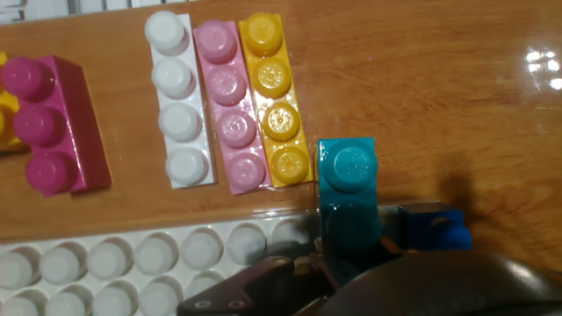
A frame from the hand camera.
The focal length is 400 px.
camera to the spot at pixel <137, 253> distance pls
27.0 cm
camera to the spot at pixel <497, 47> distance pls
31.4 cm
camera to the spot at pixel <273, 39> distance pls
27.5 cm
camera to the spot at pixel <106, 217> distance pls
30.9 cm
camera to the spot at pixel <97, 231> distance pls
31.0 cm
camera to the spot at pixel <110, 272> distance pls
26.9 cm
